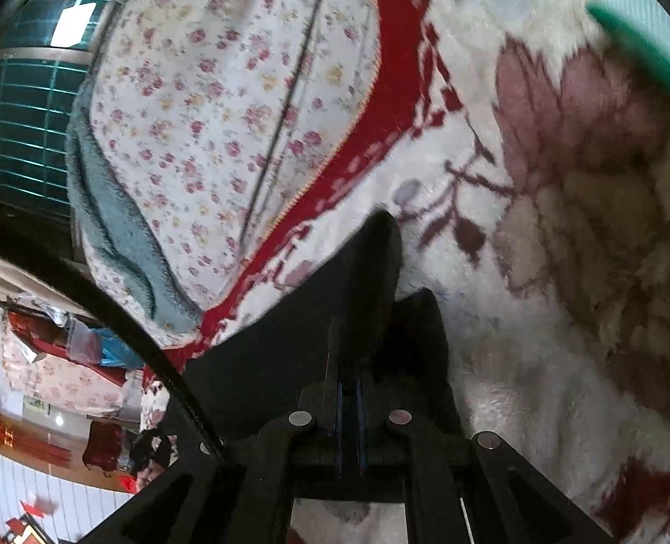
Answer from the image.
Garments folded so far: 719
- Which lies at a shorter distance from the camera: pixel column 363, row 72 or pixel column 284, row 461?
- pixel column 284, row 461
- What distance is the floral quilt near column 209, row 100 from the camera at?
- 15.1 inches
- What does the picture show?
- A black gripper is over a cream and red plush blanket with a dark cloth between its fingers, and bedding and a cluttered room are off to the left.
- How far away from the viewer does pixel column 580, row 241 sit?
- 3.4 inches
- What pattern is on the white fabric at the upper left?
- It has small pink and red flowers scattered over it.
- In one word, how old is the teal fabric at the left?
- Unknown
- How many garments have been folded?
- 719 garments
